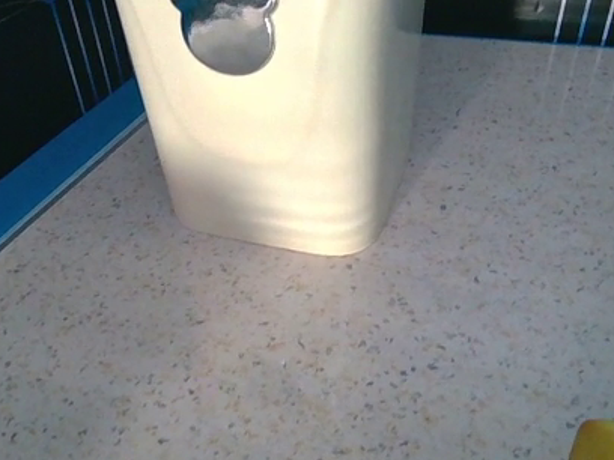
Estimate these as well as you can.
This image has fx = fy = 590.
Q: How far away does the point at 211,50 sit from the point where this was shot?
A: 24 cm
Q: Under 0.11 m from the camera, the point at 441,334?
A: No
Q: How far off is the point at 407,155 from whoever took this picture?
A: 37 cm
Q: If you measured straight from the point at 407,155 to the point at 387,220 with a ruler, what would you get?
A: 6 cm
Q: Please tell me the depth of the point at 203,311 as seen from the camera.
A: 27 cm
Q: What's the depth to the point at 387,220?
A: 32 cm
